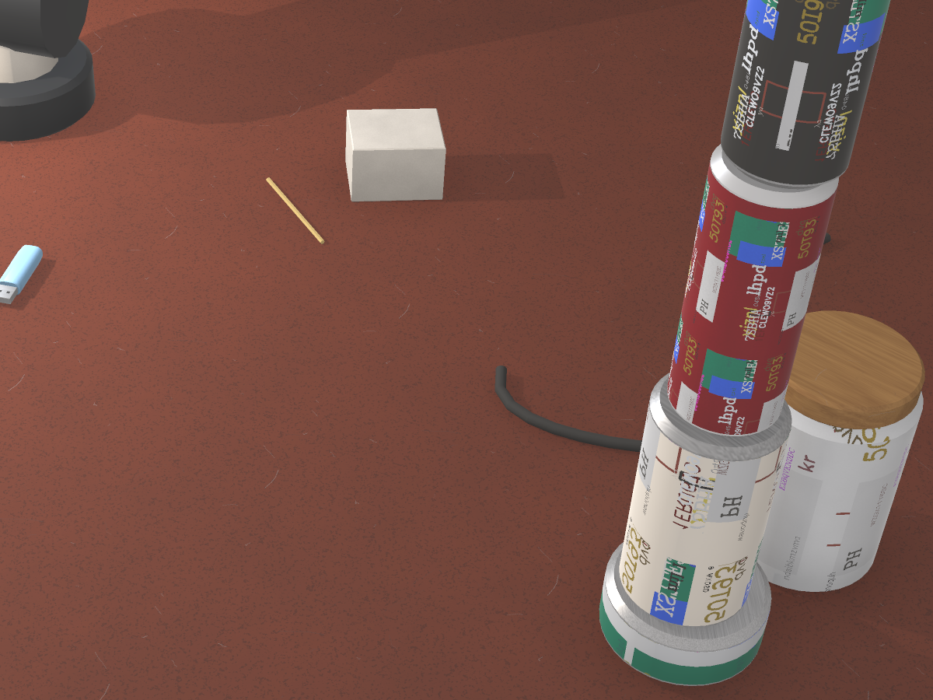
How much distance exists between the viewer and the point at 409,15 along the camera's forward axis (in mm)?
1360

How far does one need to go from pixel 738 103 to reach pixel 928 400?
16.73 inches

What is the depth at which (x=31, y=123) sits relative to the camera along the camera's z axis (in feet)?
3.87

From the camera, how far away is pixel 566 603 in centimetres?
89.6

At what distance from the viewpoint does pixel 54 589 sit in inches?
34.63

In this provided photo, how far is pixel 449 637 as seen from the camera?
873 mm

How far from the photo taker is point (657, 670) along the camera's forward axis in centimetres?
85.1

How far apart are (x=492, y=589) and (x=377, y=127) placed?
38.2cm

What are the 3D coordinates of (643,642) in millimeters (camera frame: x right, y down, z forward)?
(88, 145, 845)

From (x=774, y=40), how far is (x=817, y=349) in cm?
25.1

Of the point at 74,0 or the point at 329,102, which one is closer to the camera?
the point at 74,0

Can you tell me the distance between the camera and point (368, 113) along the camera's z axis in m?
1.17

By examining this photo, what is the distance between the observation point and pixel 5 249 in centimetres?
109.4

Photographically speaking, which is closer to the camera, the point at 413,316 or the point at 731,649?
the point at 731,649

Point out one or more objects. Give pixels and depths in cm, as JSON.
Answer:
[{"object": "jar", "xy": [841, 450], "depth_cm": 84.0}]

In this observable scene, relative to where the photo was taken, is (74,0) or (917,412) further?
(74,0)

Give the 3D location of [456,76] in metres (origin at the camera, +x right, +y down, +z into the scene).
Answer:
(-0.008, -0.207, 1.293)

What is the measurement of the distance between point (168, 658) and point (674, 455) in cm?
27.6
